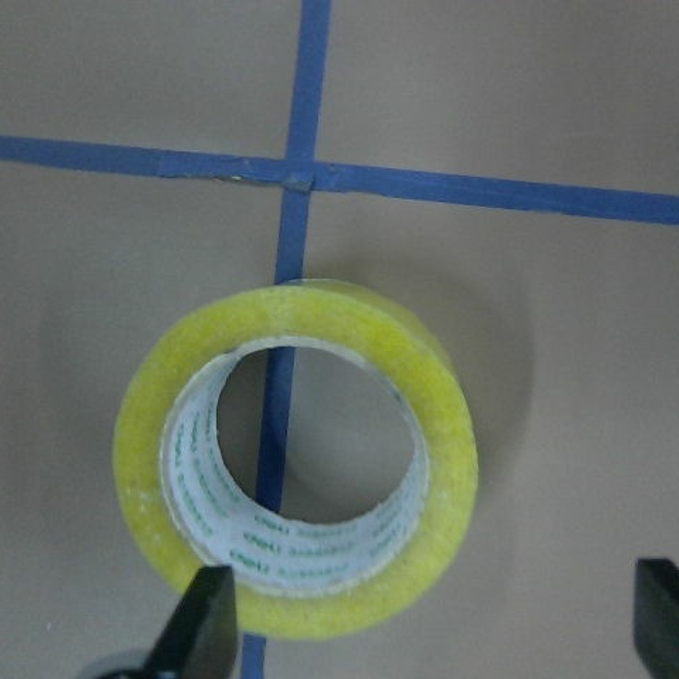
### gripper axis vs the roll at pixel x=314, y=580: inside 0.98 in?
No

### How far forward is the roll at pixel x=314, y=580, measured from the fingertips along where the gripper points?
Approximately 0.045 m

